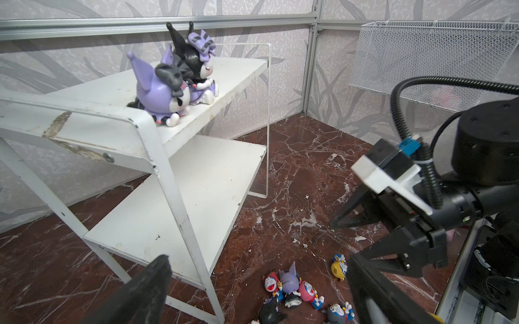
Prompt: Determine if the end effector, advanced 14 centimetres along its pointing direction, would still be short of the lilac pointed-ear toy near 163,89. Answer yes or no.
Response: no

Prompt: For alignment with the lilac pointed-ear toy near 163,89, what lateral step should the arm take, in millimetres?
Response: Roughly 61 millimetres to the left.

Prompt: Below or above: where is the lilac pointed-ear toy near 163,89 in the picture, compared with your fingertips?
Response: In the picture, the lilac pointed-ear toy near 163,89 is above the fingertips.

